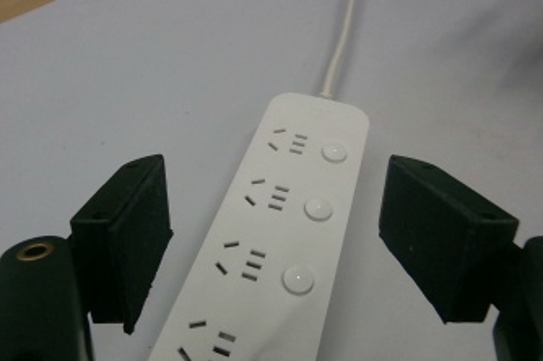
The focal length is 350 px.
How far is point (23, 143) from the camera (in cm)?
26.8
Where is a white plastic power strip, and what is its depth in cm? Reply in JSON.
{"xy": [241, 332], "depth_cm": 15.7}
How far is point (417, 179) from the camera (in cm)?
9.2
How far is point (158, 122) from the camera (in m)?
0.278
